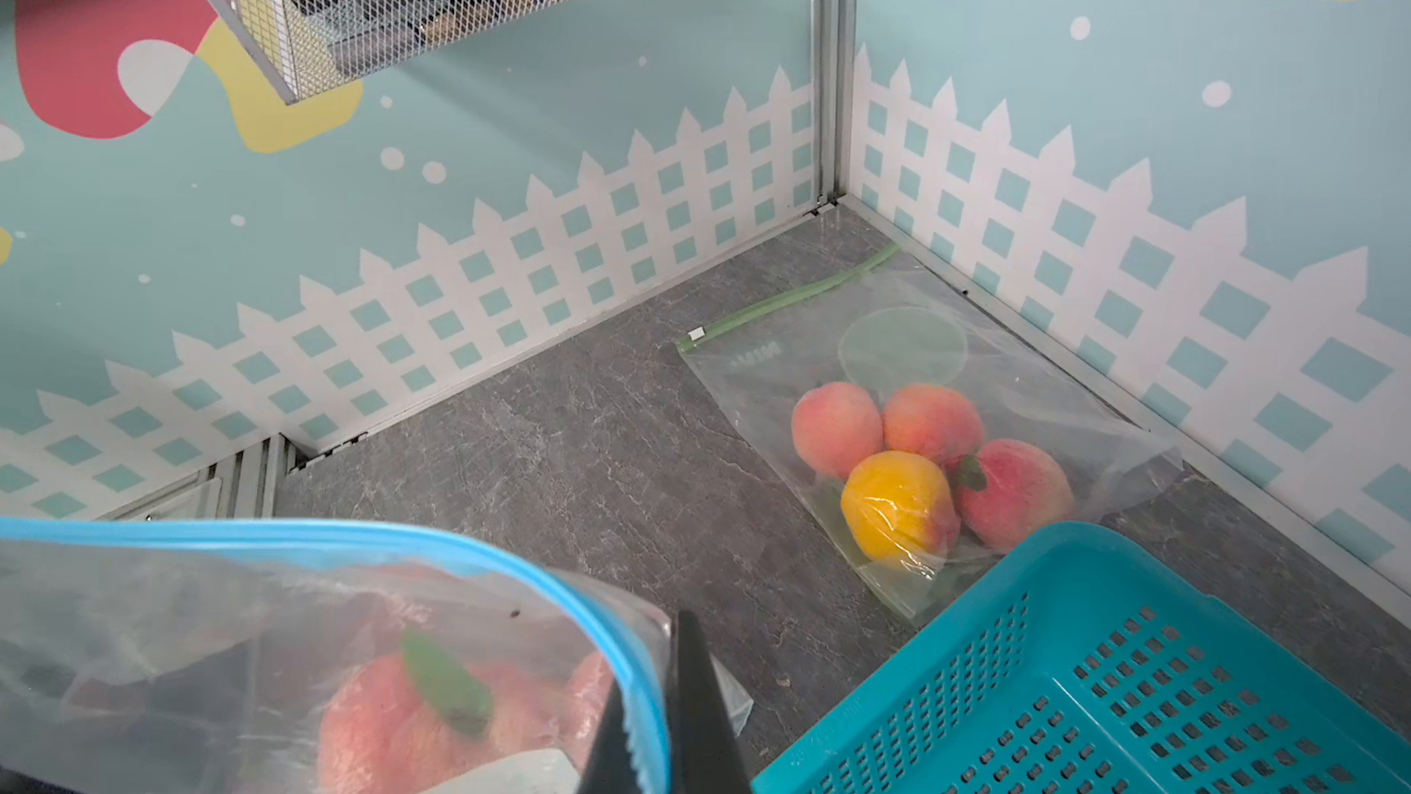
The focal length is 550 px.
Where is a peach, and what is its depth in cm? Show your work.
Pixel: (835, 422)
Endpoints: (800, 457), (872, 398)
Span in pixels = √((872 - 800)² + (457 - 398)²) = 93 px
Actual span ≈ 6.9 cm
Distance from the camera = focal length · actual span / span in pixels = 550 · 6.9 / 93 = 40.8 cm
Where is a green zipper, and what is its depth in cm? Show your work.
Pixel: (814, 290)
Endpoints: (677, 347), (900, 248)
Span in pixels = √((900 - 677)² + (347 - 248)²) = 244 px
Actual span ≈ 26.3 cm
Distance from the camera = focal length · actual span / span in pixels = 550 · 26.3 / 244 = 59.3 cm
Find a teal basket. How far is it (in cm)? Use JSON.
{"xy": [1086, 719], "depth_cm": 32.4}
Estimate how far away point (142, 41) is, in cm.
39.2
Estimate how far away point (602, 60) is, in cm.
53.3
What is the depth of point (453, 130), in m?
0.512
